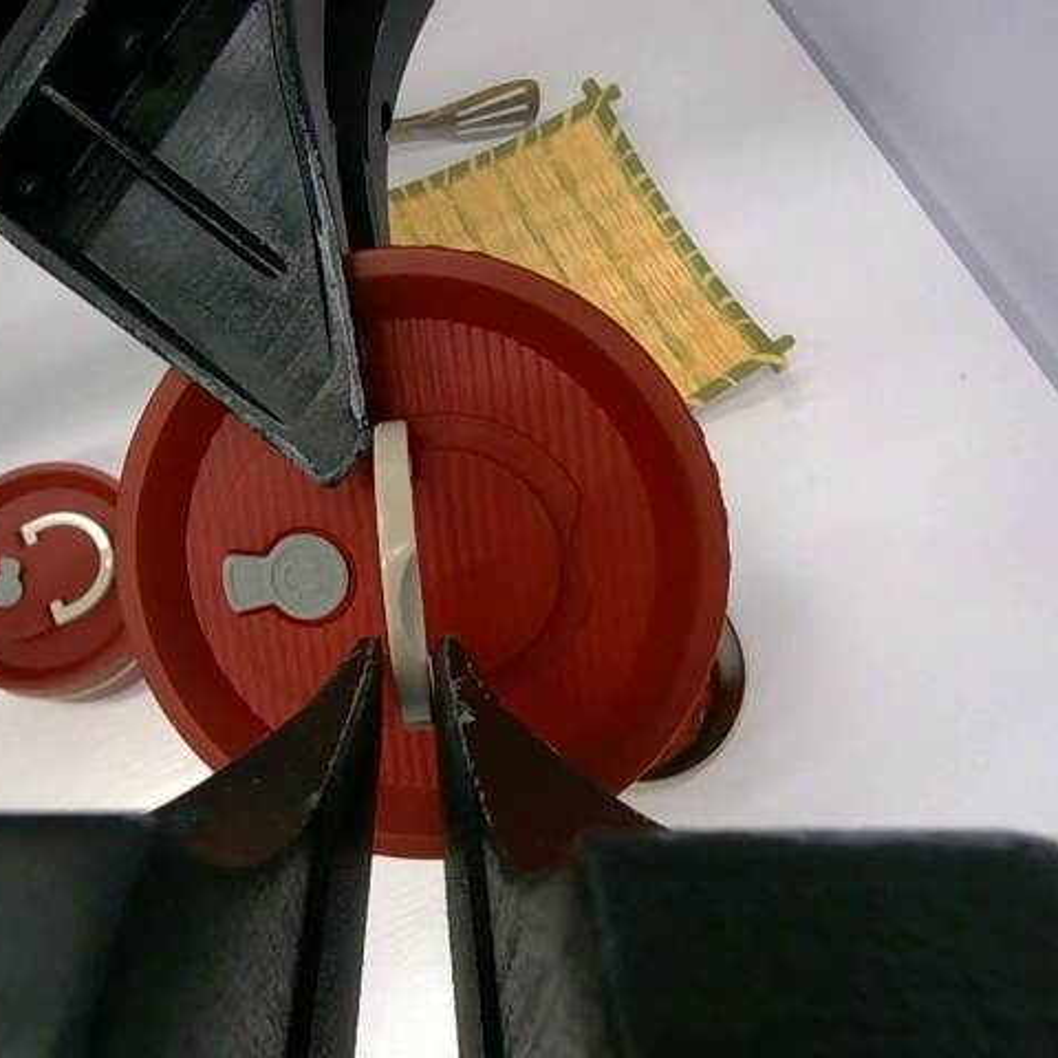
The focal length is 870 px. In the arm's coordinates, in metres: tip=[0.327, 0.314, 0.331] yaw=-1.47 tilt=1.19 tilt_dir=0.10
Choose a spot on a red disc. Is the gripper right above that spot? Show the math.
Red disc: pixel (20, 596)
Where the gripper would land: (403, 653)
Gap right in the image: about -0.187 m
Gap up in the image: about 0.073 m
Image right, in the arm's axes = (cos(yaw), sin(yaw)) = (cos(-1.47), sin(-1.47)) = (0.101, -0.995)
Image up, in the arm's axes = (-sin(yaw), cos(yaw)) = (0.995, 0.101)
Move = gap right * image right + gap up * image up = -0.187 * (0.101, -0.995) + 0.073 * (0.995, 0.101) = (0.054, 0.193) m
New position = tip + move = (0.327, 0.314) + (0.054, 0.193) = (0.381, 0.507) m
Length of the move = sqrt(0.054^2 + 0.193^2) = 0.200 m
Lined up (within 0.02 m)? 0.200 >= 0.02, so no
